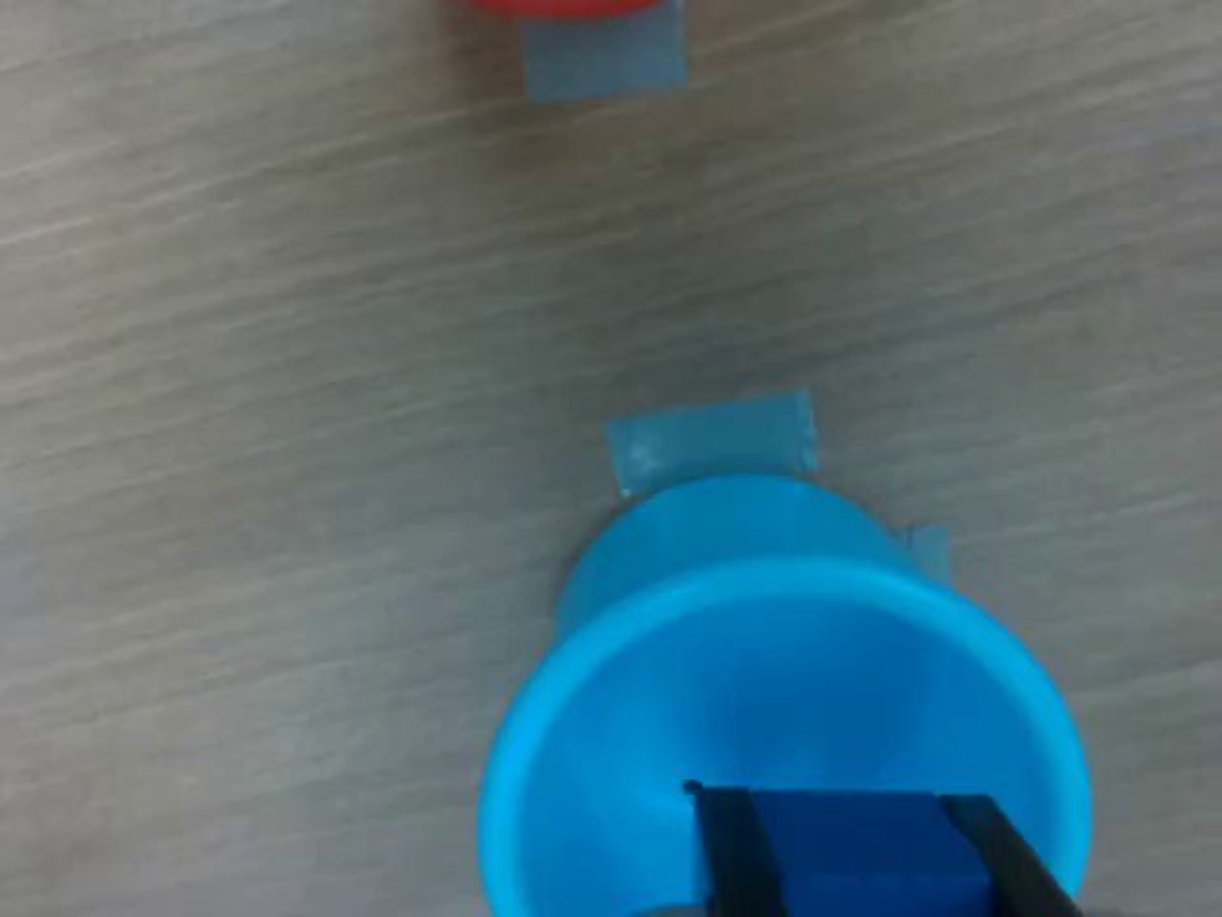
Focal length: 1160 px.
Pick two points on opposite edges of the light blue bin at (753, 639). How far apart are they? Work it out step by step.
Real size ≈ 8.1 cm
Opposite edges: (513, 705), (1043, 675)
Size in the image = sqrt((1043 - 513)^2 + (705 - 675)^2) = 531 px
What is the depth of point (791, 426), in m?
0.249
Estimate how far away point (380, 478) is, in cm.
25.3
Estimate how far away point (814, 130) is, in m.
0.232
